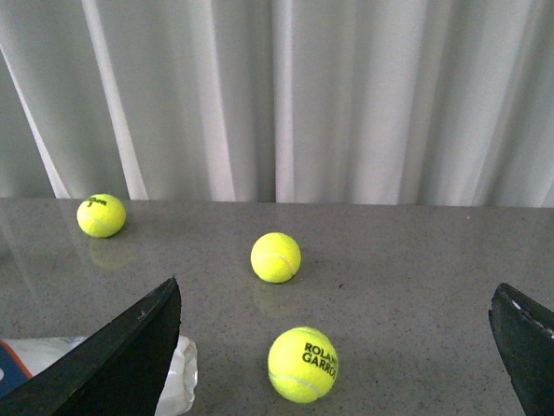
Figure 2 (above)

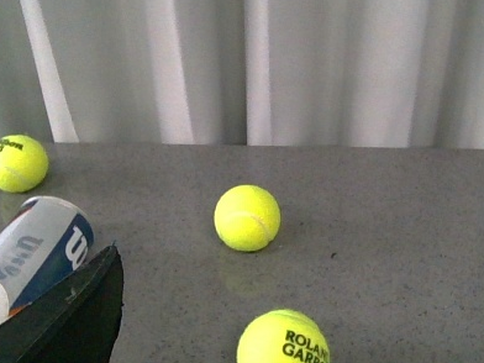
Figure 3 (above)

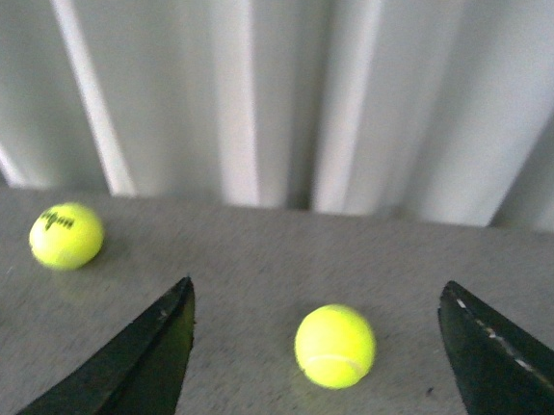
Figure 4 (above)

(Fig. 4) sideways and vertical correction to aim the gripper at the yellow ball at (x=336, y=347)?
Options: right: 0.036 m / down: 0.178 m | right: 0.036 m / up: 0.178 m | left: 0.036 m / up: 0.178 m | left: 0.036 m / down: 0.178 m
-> right: 0.036 m / down: 0.178 m
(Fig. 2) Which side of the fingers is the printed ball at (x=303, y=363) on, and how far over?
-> Left: 0.004 m
